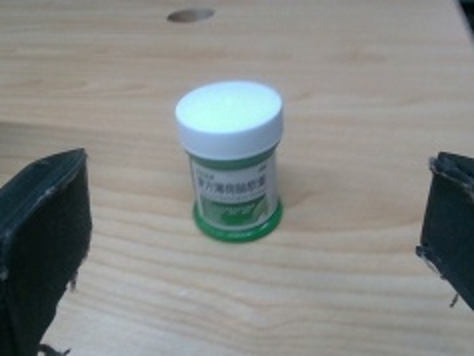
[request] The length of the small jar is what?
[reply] Around 6.5 cm.
